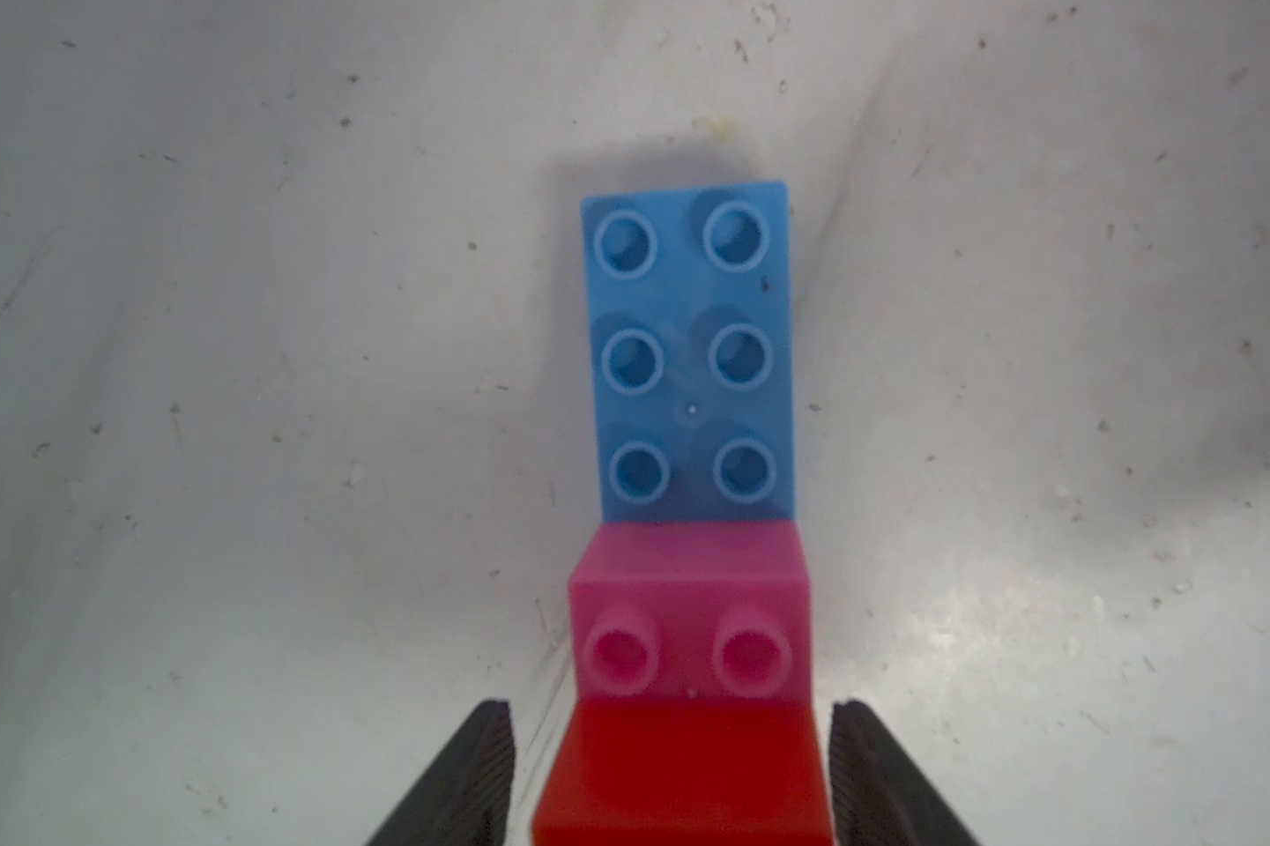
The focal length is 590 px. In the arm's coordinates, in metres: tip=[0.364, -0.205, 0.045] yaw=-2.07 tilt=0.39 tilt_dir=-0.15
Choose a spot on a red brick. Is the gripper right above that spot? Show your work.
Red brick: pixel (683, 805)
Spot straight below the gripper: (678, 735)
Error right in the picture ≈ 0.005 m
Error up in the picture ≈ 0.012 m, ignoring height (the point only appears below the landing spot because of the viewpoint)
Picture right, in the arm's axes = (cos(yaw), sin(yaw)) = (cos(-2.07), sin(-2.07)) = (-0.479, -0.878)
Picture up, in the arm's axes = (-sin(yaw), cos(yaw)) = (0.878, -0.479)
Move = error right × picture right + error up × picture up = 0.005 × (-0.479, -0.878) + 0.012 × (0.878, -0.479) = (0.008, -0.010) m
New position = tip + move = (0.364, -0.205) + (0.008, -0.010) = (0.372, -0.215) m
Length of the move = √(0.008² + (-0.010)²) = 0.013 m
Lined up (within 0.02 m)? 0.013 < 0.02, so yes
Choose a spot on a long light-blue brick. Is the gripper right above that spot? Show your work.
Long light-blue brick: pixel (687, 354)
Spot straight below the gripper: (678, 735)
Error right in the picture ≈ 0.002 m
Error up in the picture ≈ 0.058 m
Picture right, in the arm's axes = (cos(yaw), sin(yaw)) = (cos(-2.07), sin(-2.07)) = (-0.479, -0.878)
Picture up, in the arm's axes = (-sin(yaw), cos(yaw)) = (0.878, -0.479)
Move = error right × picture right + error up × picture up = 0.002 × (-0.479, -0.878) + 0.058 × (0.878, -0.479) = (0.050, -0.030) m
New position = tip + move = (0.364, -0.205) + (0.050, -0.030) = (0.414, -0.235) m
Length of the move = √(0.050² + (-0.030)²) = 0.058 m
Lined up (within 0.02 m)? 0.058 ≥ 0.02, so no
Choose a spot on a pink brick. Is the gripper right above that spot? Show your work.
Pink brick: pixel (687, 612)
Spot straight below the gripper: (678, 735)
Error right in the picture ≈ 0.004 m
Error up in the picture ≈ 0.027 m
Picture right, in the arm's axes = (cos(yaw), sin(yaw)) = (cos(-2.07), sin(-2.07)) = (-0.479, -0.878)
Picture up, in the arm's axes = (-sin(yaw), cos(yaw)) = (0.878, -0.479)
Move = error right × picture right + error up × picture up = 0.004 × (-0.479, -0.878) + 0.027 × (0.878, -0.479) = (0.022, -0.016) m
New position = tip + move = (0.364, -0.205) + (0.022, -0.016) = (0.386, -0.221) m
Length of the move = √(0.022² + (-0.016)²) = 0.027 m
Lined up (within 0.02 m)? 0.027 ≥ 0.02, so no
